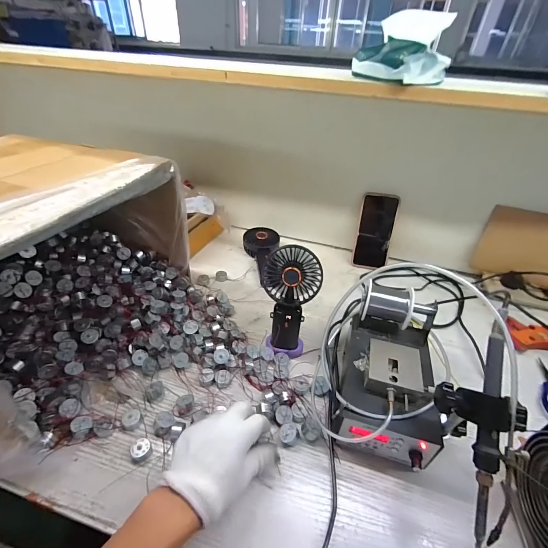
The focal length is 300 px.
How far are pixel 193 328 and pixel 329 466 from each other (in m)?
0.28

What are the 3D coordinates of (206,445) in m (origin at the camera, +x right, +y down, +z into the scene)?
(-0.068, 0.173, 0.302)

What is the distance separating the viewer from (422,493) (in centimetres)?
35.0

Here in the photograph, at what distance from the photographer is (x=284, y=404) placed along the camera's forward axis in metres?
0.41

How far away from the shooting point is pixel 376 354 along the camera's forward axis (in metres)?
0.39

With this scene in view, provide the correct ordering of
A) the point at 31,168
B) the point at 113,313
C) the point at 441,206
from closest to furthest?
1. the point at 31,168
2. the point at 113,313
3. the point at 441,206

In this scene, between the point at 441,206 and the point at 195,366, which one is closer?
the point at 195,366

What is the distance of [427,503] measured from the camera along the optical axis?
342 millimetres

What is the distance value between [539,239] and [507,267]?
0.08m

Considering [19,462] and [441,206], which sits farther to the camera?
[441,206]

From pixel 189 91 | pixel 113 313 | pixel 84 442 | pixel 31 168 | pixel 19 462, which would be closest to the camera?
pixel 19 462

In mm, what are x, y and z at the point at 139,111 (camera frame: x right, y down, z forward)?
(-339, -412, 762)

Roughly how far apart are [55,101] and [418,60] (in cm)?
79.5

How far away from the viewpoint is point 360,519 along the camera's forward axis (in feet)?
1.07

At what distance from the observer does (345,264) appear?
0.71 metres

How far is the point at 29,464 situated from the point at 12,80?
88.2cm

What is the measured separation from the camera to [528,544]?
0.31 meters

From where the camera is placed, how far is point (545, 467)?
0.31 metres

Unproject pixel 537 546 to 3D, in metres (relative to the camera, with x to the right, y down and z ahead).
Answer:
(0.274, 0.284, 0.310)

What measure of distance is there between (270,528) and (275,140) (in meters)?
0.81

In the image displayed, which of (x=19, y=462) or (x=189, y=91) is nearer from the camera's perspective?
(x=19, y=462)

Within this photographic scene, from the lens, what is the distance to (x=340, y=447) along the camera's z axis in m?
0.38

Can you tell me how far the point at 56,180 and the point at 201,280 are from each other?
29.8 centimetres
